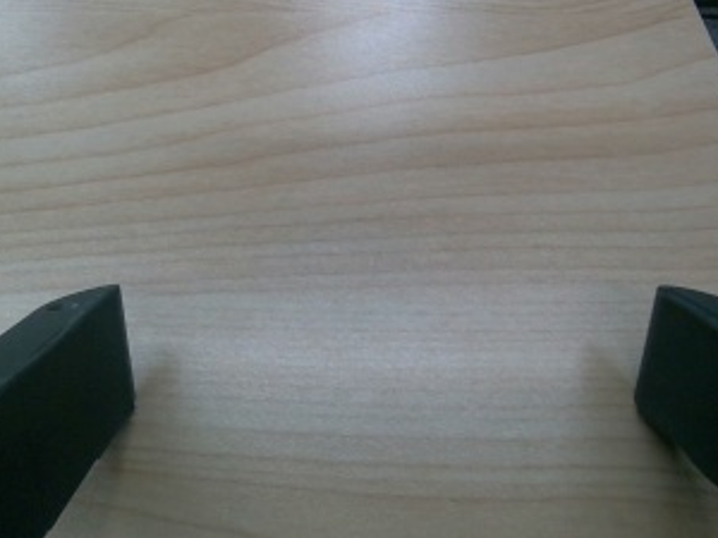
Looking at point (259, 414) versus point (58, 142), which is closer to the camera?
point (259, 414)

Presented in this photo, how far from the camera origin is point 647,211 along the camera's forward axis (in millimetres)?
119

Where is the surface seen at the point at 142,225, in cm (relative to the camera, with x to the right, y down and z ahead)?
(-4.8, -0.9, 11.2)

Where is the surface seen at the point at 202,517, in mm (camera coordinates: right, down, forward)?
(-27, 43, 88)

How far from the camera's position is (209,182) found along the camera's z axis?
11.8cm

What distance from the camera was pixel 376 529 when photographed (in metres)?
0.088

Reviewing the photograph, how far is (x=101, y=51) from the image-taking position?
0.136m

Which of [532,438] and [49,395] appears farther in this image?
[532,438]

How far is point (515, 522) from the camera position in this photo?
9.0 centimetres

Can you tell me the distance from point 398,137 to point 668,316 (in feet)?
0.233

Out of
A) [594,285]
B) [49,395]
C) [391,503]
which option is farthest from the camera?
[594,285]

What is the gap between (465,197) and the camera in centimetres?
11.9

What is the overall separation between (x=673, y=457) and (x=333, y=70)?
114 mm

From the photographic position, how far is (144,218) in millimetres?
113

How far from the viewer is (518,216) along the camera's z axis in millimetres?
117

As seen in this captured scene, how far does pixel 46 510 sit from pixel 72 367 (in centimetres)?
1.8

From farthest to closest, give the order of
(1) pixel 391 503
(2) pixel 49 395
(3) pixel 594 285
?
(3) pixel 594 285, (1) pixel 391 503, (2) pixel 49 395

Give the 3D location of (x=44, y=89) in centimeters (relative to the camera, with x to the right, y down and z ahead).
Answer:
(-8.1, -4.6, 12.9)

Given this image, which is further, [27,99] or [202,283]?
[27,99]

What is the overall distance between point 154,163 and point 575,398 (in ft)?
0.339

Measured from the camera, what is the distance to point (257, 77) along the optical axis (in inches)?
5.24

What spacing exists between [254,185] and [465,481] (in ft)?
0.247

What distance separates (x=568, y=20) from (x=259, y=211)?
0.340ft
